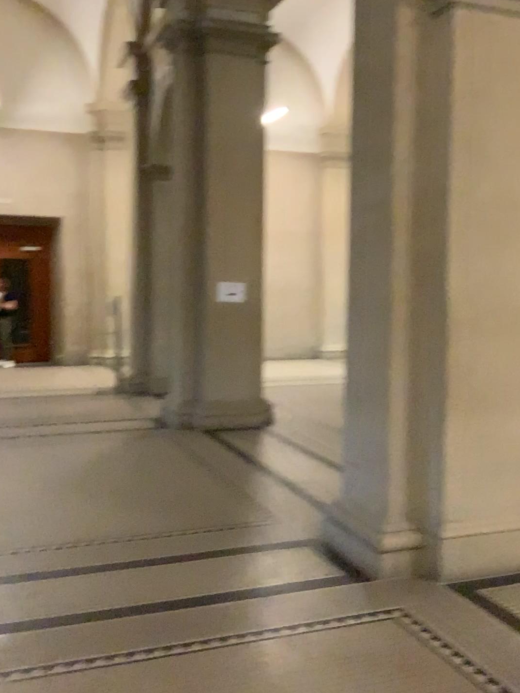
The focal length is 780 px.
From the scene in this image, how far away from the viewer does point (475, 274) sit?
408cm

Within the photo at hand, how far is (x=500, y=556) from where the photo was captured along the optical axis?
13.8 feet

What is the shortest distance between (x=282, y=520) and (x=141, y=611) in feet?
4.86

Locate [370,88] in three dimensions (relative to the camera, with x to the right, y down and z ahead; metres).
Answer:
(0.59, -1.39, 4.12)

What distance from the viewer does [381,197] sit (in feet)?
13.5

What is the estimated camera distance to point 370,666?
316 cm

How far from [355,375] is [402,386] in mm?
300

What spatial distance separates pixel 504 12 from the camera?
3994mm

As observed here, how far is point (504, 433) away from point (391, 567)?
3.11ft

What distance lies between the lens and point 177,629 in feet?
11.4

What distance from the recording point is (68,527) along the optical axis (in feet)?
15.9

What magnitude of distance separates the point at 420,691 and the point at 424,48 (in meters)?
3.04

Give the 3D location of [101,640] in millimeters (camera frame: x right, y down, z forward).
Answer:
(-672, 1248, 3381)

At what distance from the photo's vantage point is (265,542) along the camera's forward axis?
4.60 metres

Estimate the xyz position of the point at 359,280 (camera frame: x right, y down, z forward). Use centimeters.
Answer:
(55, -36, 425)

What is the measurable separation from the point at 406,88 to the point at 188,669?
2.97m

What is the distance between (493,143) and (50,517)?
3504 mm

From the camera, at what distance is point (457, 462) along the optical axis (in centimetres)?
413
